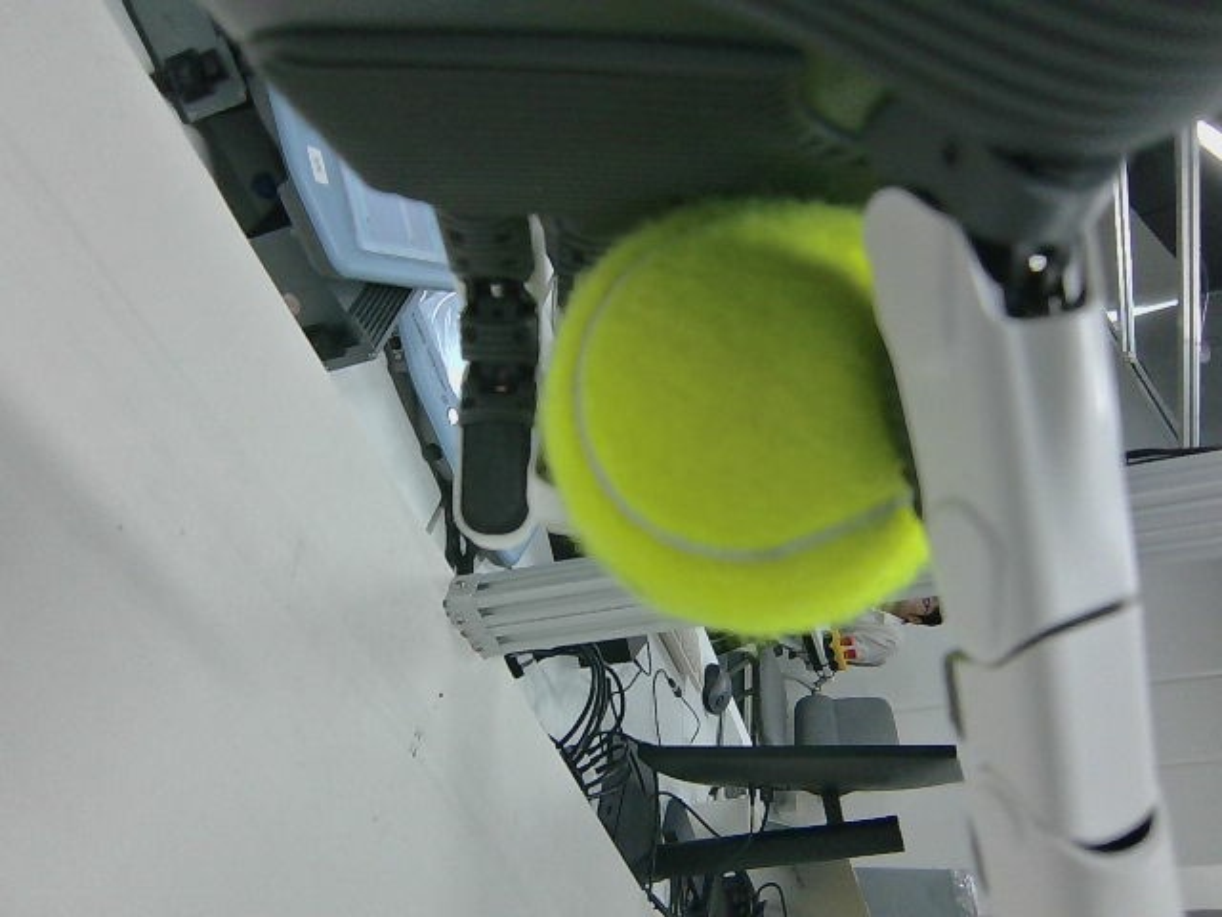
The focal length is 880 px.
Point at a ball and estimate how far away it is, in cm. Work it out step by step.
Position in the image: (722, 453)
Edges: (678, 213), (762, 635)
Apparent span = sqrt((762 - 678)**2 + (635 - 213)**2) = 430 px
True span ~ 5.5 cm
Depth = focal length * true span / apparent span = 880 * 5.5 / 430 = 11.3 cm
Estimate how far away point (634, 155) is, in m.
0.088
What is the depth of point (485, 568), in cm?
76.4
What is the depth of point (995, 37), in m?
0.059
